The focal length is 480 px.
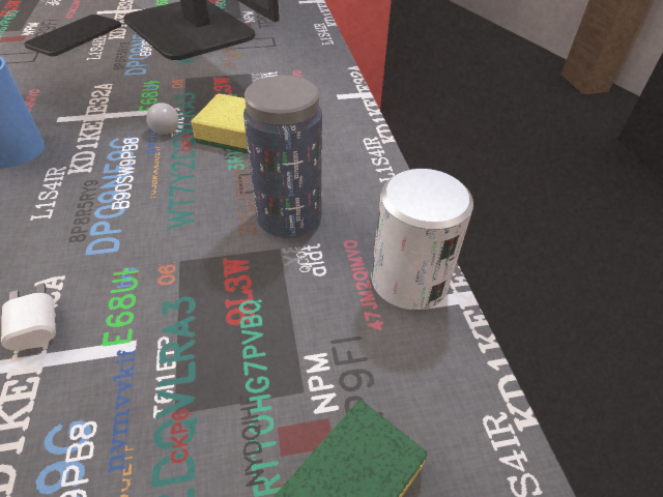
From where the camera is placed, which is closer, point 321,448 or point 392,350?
point 321,448

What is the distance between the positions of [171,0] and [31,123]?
523 mm

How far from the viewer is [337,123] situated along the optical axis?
0.660 meters

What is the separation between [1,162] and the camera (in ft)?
1.877

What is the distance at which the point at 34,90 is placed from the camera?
70.8cm

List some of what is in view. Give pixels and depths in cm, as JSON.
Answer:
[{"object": "can", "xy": [419, 237], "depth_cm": 37.1}, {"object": "phone", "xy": [71, 35], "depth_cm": 82.4}, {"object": "charger", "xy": [28, 320], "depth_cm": 39.7}, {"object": "jar", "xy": [285, 153], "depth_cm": 42.1}]

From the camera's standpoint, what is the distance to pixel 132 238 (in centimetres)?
49.9

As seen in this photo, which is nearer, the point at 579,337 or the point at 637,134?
the point at 579,337

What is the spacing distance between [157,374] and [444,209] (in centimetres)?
26.6

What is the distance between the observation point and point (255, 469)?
0.341m

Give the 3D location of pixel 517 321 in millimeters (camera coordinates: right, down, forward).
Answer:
(601, 236, 1552)

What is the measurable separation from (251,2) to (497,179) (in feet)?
5.380

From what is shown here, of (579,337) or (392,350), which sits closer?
(392,350)

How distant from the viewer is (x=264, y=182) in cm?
45.1

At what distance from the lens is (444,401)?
38.0 centimetres

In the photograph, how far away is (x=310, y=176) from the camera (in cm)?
45.1

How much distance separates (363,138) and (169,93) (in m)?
0.301

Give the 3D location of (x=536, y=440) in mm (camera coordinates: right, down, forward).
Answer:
(153, 144, 359)
